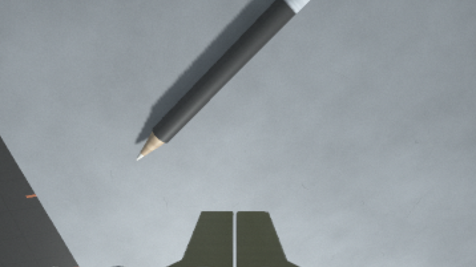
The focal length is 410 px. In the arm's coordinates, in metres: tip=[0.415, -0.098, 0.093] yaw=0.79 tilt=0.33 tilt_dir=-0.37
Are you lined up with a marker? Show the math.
Marker: pixel (230, 63)
Where the gripper would land: (202, 57)
Offset right in the image ≈ 0.014 m
Offset up in the image ≈ 0.000 m
Image right, in the arm's axes = (cos(yaw), sin(yaw)) = (cos(0.79), sin(0.79)) = (0.704, 0.710)
Image up, in the arm's axes = (-sin(yaw), cos(yaw)) = (-0.710, 0.704)
Move = offset right · image right + offset up · image up = 0.014 · (0.704, 0.710) + 0.000 · (-0.710, 0.704) = (0.010, 0.010) m
New position = tip + move = (0.415, -0.098) + (0.010, 0.010) = (0.425, -0.088) m
Distance to move = √(0.010² + 0.010²) = 0.014 m
Lined up (within 0.02 m)? 0.014 < 0.02, so yes
